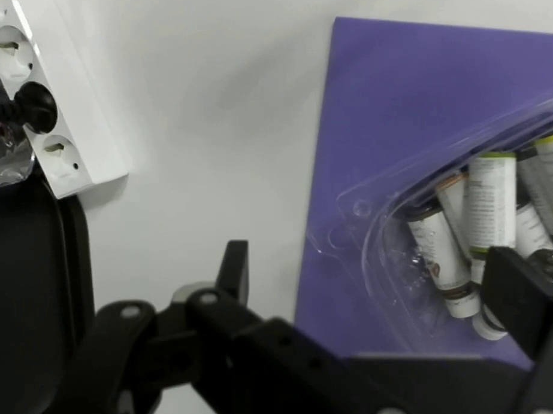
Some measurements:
Which is the far one, the spot at pixel 493,288 or the spot at pixel 379,136?
[A] the spot at pixel 379,136 [B] the spot at pixel 493,288
[A]
How far does the spot at pixel 205,107 lie from the point of view of this shot?
[A] 58.8 centimeters [B] 33.2 centimeters
[B]
Which is nearest the camera out of the spot at pixel 135,187 and the spot at pixel 435,153?
[A] the spot at pixel 435,153 [B] the spot at pixel 135,187
[A]
Between the spot at pixel 493,288 and the spot at pixel 50,90, what's the distance?
[A] 31.8 centimeters [B] 22.6 centimeters
[A]
between the spot at pixel 121,213 and the spot at pixel 50,90 which is further from camera
[A] the spot at pixel 121,213 [B] the spot at pixel 50,90
[A]
Could you tell me how far apart the spot at pixel 121,213 and the spot at pixel 135,187 really are?
[A] 3.1 centimeters [B] 0.4 centimeters [C] 1.6 centimeters [D] 0.8 centimeters
[A]
